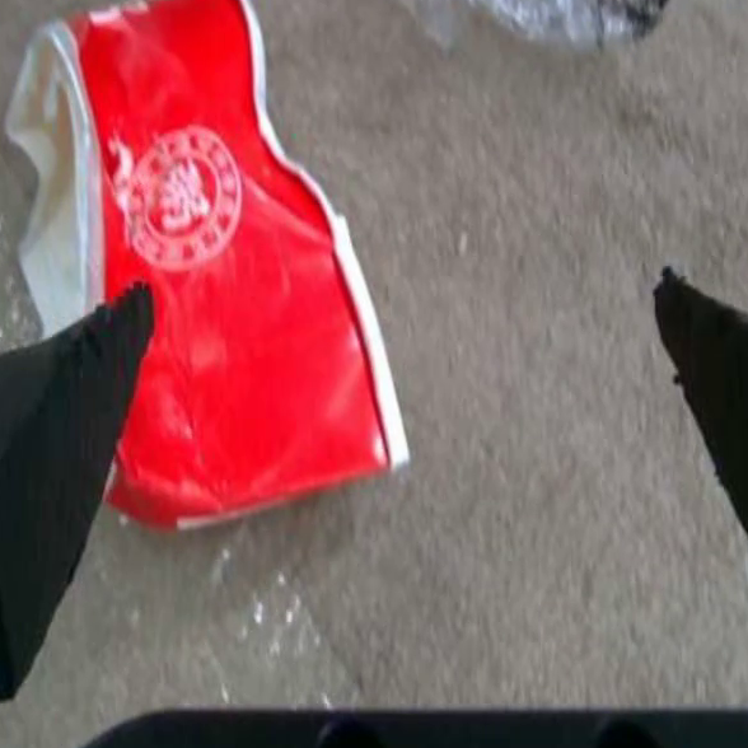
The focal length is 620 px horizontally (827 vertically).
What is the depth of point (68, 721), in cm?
19.0
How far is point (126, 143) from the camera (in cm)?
20.9
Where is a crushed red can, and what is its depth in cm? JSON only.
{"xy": [173, 190], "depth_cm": 20.3}
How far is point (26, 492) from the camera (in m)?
0.079
